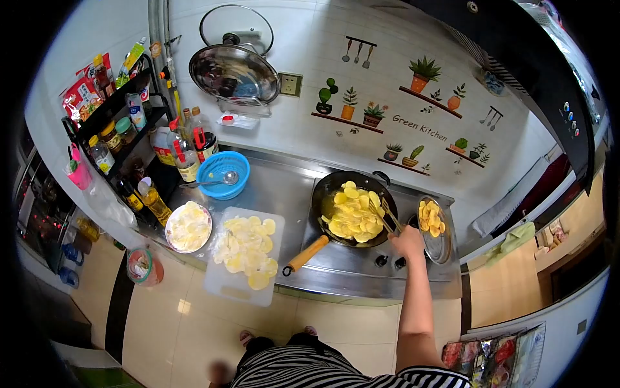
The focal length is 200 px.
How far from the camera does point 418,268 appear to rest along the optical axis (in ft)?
1.294

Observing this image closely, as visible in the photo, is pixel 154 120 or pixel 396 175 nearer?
pixel 154 120

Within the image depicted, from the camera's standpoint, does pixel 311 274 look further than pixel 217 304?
No

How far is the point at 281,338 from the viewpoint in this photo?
1085mm

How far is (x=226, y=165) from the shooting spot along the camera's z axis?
29.79 inches

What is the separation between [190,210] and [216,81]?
47.7 centimetres

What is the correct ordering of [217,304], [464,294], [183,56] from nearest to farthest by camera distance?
[183,56], [217,304], [464,294]

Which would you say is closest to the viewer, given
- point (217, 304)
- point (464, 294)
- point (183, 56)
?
point (183, 56)

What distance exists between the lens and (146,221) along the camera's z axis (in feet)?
1.852

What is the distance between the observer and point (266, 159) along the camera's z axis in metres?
0.931

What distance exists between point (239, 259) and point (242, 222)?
5.44 inches

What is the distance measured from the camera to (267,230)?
2.262 ft

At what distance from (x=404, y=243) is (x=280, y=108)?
0.613 m

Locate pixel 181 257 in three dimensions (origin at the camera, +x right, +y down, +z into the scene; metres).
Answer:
(-0.939, 0.434, 1.112)

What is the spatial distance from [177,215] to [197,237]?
0.139 metres

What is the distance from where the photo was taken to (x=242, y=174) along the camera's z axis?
0.765 meters

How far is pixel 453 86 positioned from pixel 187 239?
1.073 meters

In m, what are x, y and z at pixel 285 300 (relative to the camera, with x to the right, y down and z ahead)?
(-0.222, 0.761, 1.286)

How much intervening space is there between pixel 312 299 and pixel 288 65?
137.7cm

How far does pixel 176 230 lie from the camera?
60.0 cm

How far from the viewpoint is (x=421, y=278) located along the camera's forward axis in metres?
0.380

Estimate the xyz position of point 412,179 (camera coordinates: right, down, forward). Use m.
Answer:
(0.468, -0.077, 0.884)

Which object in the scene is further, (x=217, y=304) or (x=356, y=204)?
(x=217, y=304)
